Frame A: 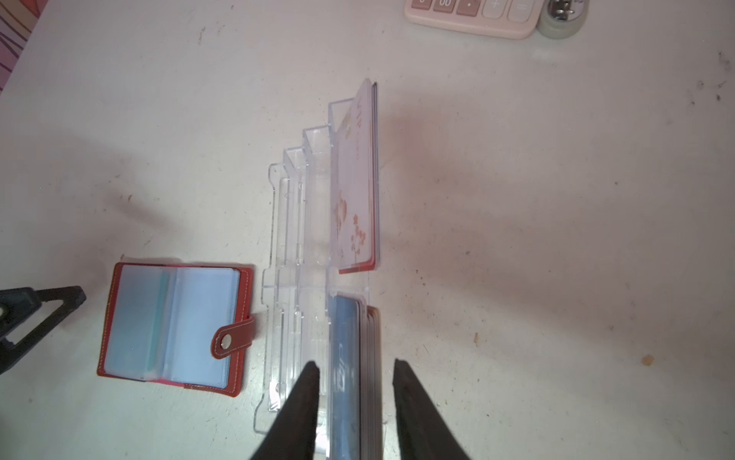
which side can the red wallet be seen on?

left

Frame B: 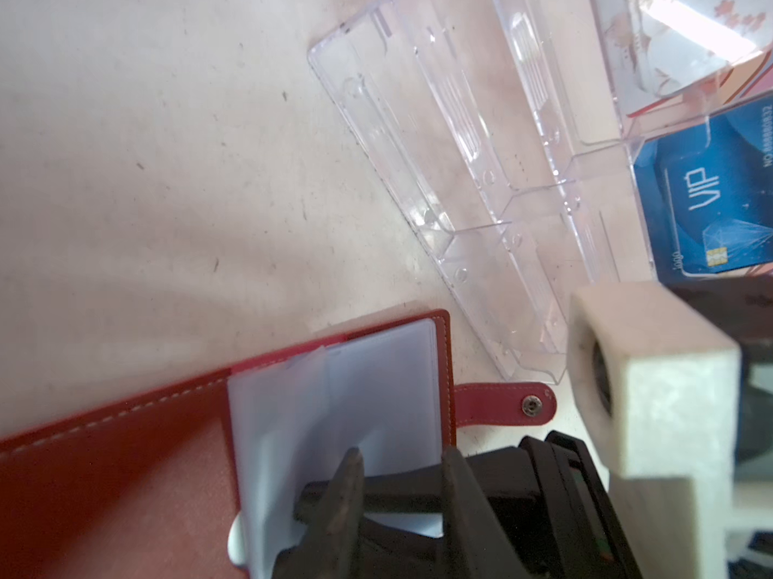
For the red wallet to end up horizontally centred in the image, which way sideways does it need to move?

right

